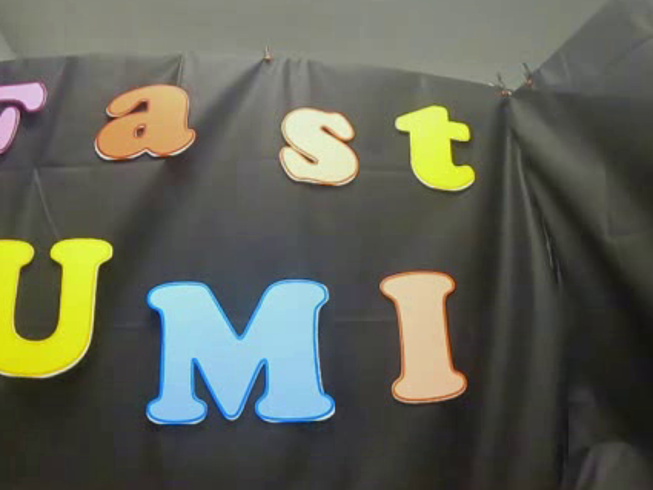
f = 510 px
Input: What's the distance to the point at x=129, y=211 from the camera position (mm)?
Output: 957 mm
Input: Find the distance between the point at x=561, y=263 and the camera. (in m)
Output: 1.039 m
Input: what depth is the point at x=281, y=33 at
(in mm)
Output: 2640 mm
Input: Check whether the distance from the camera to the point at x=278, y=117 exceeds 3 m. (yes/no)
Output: no
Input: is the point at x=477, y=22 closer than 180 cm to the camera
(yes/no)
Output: no
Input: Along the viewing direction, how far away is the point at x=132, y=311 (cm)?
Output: 87.8 cm
